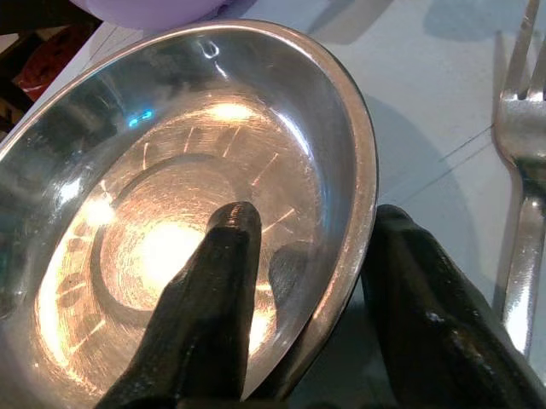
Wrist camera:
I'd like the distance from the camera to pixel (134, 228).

~150 millimeters

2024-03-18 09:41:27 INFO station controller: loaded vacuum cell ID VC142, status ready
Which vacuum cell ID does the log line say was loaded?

VC142

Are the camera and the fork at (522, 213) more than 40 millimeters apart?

yep

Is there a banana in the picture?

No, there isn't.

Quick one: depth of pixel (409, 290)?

~68 millimeters

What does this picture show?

Two dark gripper fingers straddle the rim of a shiny metal bowl on a pale surface, with a fork to the right and a purple object at the top edge.

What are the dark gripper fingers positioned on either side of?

The metal bowl's rim

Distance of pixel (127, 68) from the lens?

~162 millimeters

